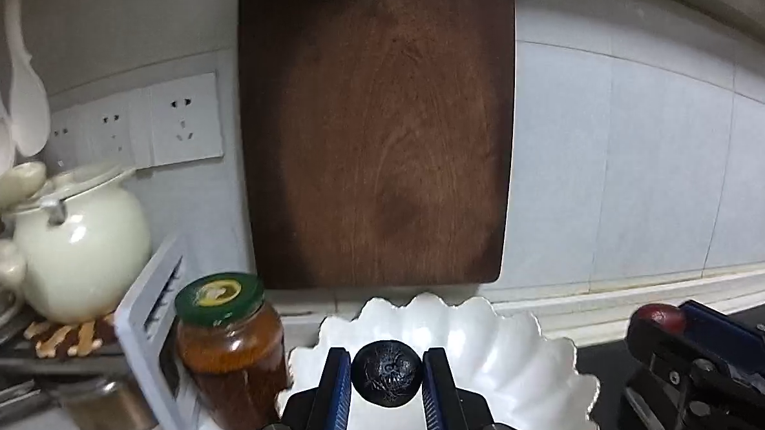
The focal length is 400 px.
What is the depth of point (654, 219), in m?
0.460
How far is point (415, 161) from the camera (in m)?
0.375
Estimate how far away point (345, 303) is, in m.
0.470
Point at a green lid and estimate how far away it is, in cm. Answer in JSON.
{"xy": [219, 297], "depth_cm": 31.5}
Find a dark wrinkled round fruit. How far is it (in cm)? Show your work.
Position in the image: (386, 372)
Endpoints: (387, 340), (387, 407)
Size in the image = 407 - 340 = 67 px
Actual size ~ 2.1 cm
Depth = focal length * actual size / size in the image = 400 * 2.1 / 67 = 12.5 cm
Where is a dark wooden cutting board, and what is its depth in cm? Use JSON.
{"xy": [378, 103], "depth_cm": 35.0}
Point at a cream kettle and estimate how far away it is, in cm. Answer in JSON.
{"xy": [80, 239], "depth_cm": 26.4}
